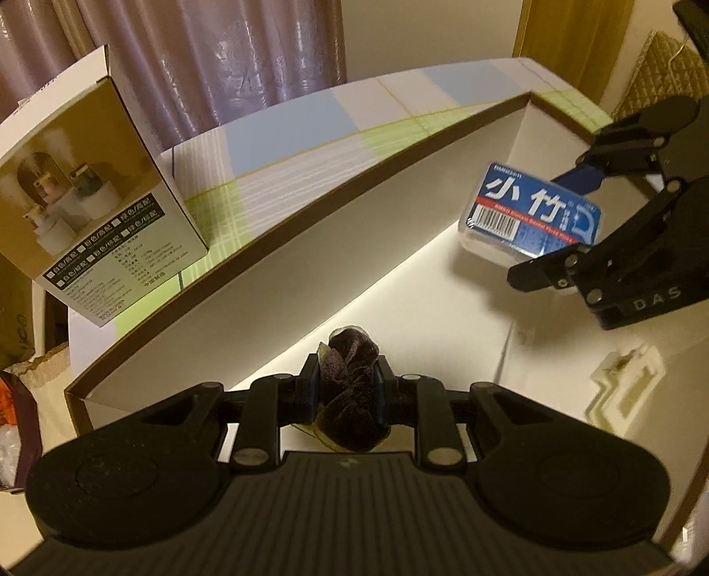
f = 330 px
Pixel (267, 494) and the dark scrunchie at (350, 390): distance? 0.086 m.
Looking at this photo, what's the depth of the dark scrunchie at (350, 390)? 0.133 m.
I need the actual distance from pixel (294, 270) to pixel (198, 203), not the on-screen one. 0.201 m.
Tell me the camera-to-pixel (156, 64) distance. 0.808 m.
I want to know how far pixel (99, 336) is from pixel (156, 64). 1.071 m.
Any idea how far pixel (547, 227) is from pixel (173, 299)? 0.188 m.
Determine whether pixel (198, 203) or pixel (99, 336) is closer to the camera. Pixel (99, 336).
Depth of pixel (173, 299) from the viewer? 0.122 m.
